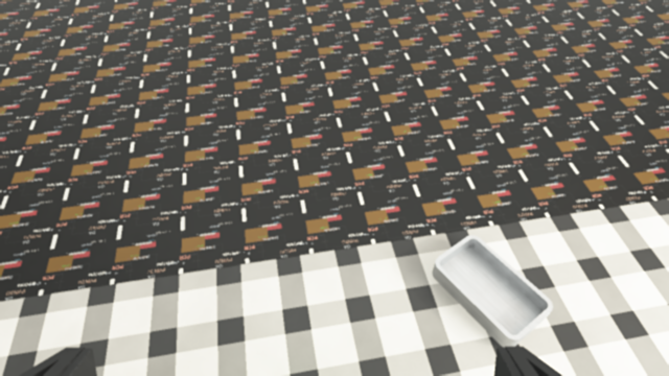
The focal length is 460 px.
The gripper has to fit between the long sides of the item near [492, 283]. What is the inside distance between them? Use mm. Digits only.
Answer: 45
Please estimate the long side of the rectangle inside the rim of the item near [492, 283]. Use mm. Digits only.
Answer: 81
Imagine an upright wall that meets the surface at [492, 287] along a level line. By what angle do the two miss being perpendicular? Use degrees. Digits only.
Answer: 0
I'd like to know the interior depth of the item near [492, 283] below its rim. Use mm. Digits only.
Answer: 14
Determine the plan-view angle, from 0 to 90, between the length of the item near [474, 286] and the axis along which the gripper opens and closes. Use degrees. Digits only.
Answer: 54
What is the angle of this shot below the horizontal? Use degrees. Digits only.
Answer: 49
